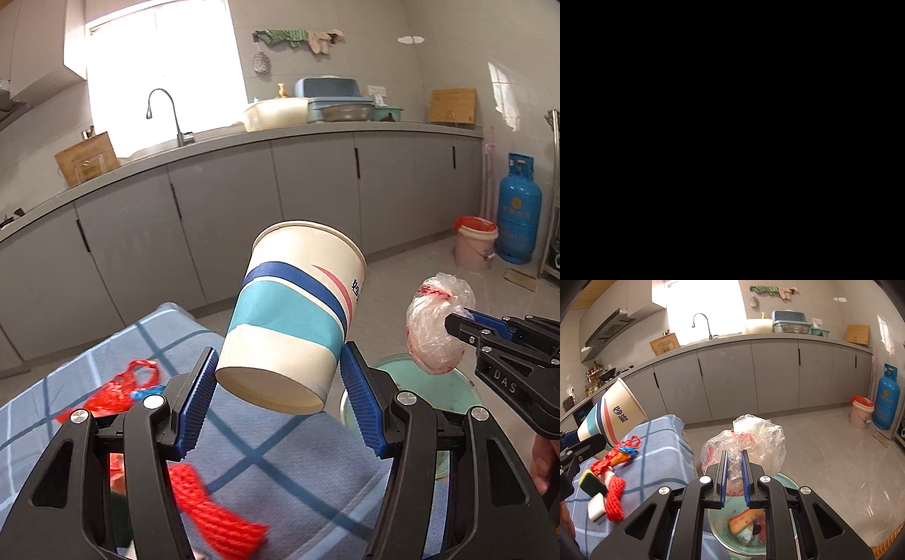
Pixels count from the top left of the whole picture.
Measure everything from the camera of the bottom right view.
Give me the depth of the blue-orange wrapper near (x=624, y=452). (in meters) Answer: 0.24 m
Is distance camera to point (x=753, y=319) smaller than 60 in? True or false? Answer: true
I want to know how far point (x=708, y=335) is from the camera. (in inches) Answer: 51 in
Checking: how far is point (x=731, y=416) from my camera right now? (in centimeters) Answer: 122 cm
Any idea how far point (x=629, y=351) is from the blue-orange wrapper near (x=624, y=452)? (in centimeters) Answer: 194 cm
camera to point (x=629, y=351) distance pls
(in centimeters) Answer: 128 cm
